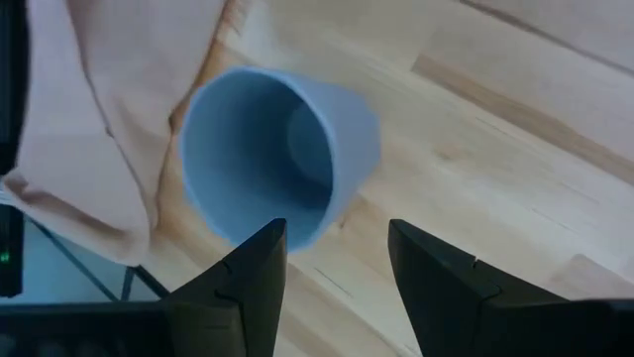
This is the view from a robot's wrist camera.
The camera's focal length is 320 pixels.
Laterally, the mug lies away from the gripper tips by 36 millimetres left.
